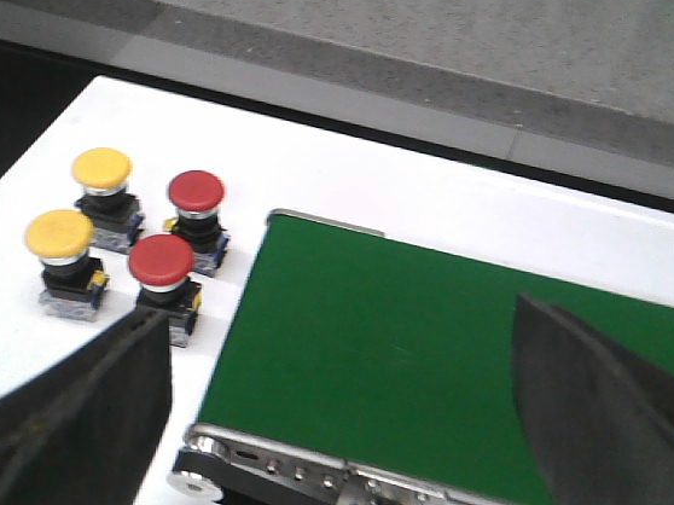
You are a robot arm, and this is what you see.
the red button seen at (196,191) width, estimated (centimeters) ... 3.6
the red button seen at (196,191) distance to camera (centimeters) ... 39.5
